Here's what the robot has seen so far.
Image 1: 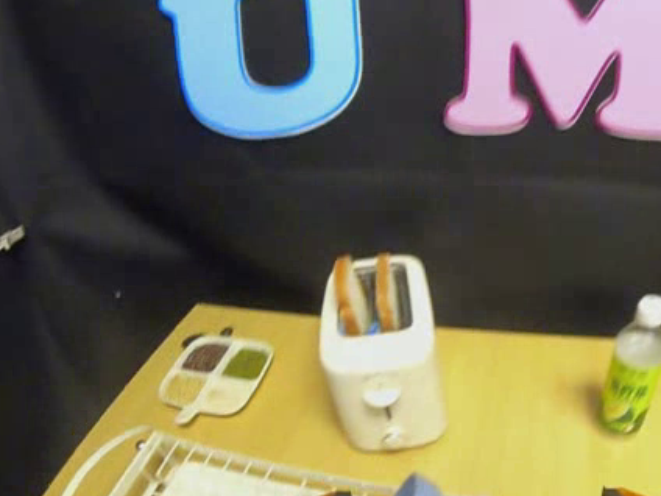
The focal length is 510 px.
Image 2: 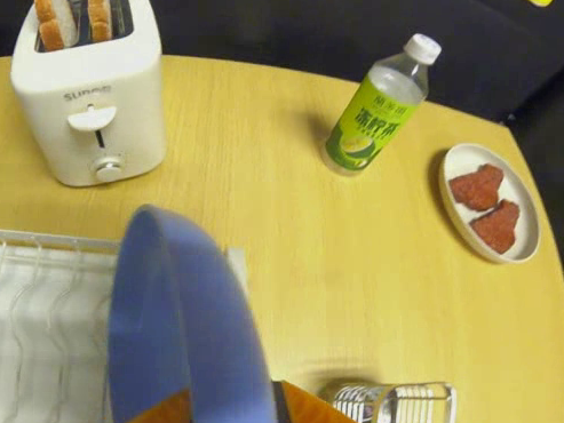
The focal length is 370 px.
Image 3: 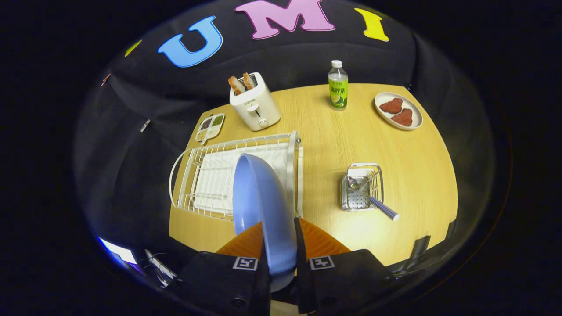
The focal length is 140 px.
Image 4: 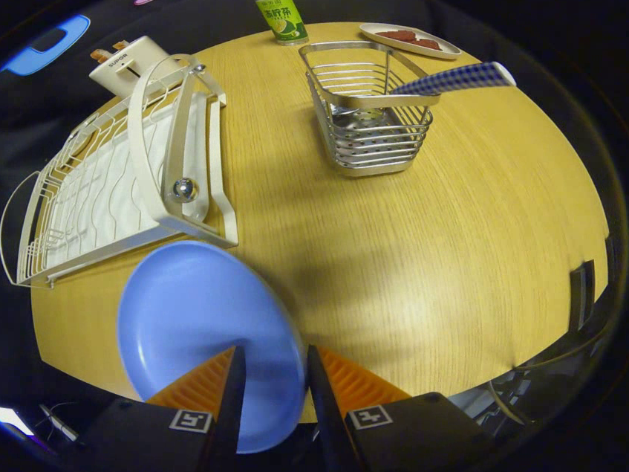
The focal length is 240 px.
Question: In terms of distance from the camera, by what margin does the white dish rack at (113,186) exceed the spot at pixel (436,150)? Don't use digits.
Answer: Three centimetres

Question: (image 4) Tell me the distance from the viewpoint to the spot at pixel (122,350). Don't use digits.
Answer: Fourteen centimetres

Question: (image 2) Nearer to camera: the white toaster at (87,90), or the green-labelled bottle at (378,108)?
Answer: The white toaster

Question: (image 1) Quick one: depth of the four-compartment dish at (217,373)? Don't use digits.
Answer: Seventy-five centimetres

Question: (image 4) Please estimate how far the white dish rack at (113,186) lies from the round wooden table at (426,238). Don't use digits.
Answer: Thirty-five centimetres

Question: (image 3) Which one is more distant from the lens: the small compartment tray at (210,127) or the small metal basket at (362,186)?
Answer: The small compartment tray

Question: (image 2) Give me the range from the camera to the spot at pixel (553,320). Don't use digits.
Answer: Forty-three centimetres

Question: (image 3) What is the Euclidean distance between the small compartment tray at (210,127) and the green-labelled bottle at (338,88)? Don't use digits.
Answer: Fifty-seven centimetres

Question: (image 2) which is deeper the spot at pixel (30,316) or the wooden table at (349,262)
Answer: The wooden table at (349,262)

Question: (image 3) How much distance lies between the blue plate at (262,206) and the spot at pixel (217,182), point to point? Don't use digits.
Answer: Thirty-nine centimetres

